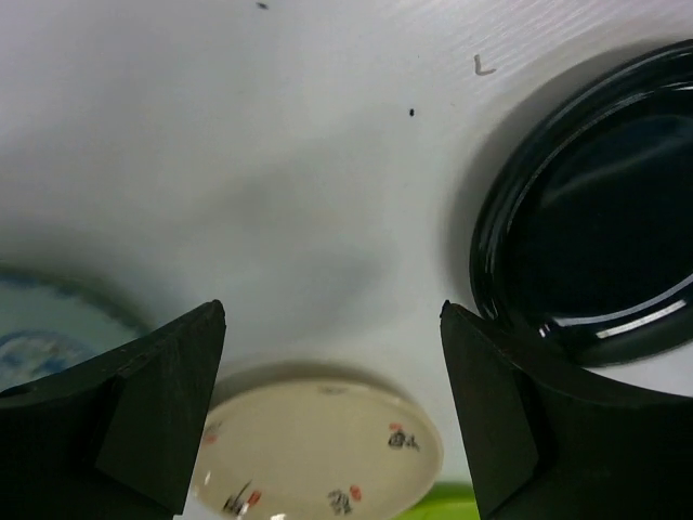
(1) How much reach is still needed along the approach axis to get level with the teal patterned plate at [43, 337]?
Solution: To be level with the teal patterned plate at [43, 337], the gripper must still advance 0.020 m.
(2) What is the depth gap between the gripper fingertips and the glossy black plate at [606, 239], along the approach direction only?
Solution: Measured along the approach axis, the fingertips are short of the glossy black plate at [606, 239] by 0.045 m.
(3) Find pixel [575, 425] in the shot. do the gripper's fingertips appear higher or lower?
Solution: In the shot, the gripper's fingertips appear higher than pixel [575, 425].
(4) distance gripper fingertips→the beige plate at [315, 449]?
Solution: From the fingertips, the distance to the beige plate at [315, 449] comes to 0.148 m.
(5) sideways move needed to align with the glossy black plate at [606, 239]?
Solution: Relative to the jaws, the side-to-side position of the glossy black plate at [606, 239] is 0.122 m to the right.
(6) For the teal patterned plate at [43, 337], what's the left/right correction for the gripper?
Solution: The TCP must translate sideways to align with the teal patterned plate at [43, 337], by 0.139 m to the left.
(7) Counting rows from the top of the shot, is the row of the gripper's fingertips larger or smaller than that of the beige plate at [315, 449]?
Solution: The row number is smaller for the gripper's fingertips.
